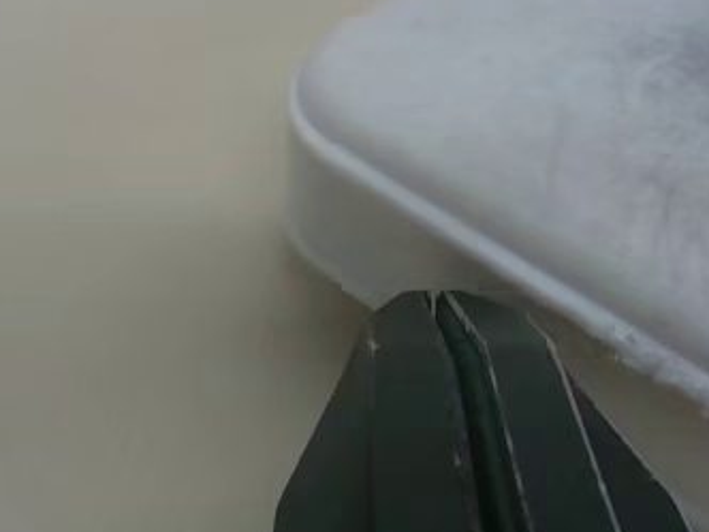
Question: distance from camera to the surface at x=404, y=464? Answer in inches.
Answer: 2.4 in.

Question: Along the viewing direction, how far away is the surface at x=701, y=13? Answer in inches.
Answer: 4.5 in.

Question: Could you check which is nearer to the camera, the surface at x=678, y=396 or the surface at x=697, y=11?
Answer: The surface at x=678, y=396.

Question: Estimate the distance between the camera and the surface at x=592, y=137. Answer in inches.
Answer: 3.9 in.

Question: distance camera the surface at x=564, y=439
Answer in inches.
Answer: 2.5 in.

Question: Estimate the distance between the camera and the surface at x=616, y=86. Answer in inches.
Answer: 4.1 in.

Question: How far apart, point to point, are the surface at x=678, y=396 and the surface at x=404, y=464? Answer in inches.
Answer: 1.4 in.

